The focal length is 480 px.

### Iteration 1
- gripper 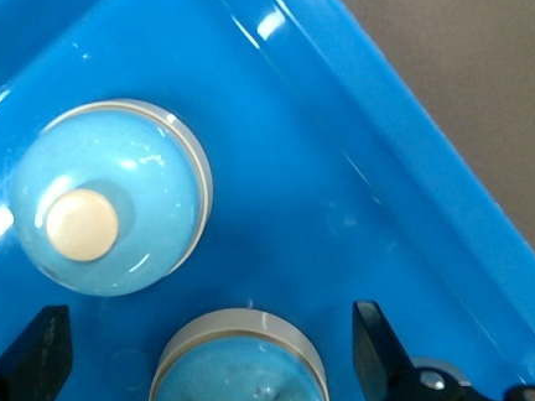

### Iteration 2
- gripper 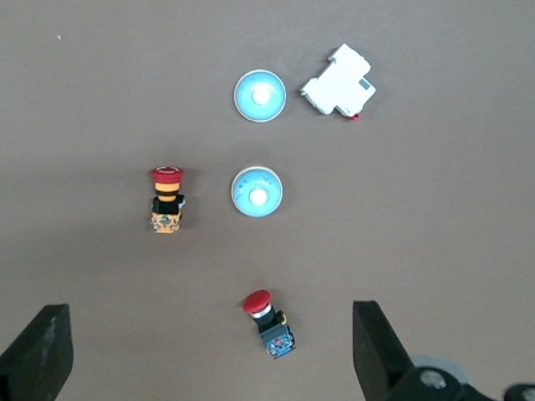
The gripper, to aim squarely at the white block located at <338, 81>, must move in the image up.
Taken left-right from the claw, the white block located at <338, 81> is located 5.0 inches to the right.
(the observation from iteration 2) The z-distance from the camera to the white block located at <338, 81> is 22.2 inches.
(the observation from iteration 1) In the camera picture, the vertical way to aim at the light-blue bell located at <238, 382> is down.
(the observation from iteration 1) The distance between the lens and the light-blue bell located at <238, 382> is 5.8 inches.
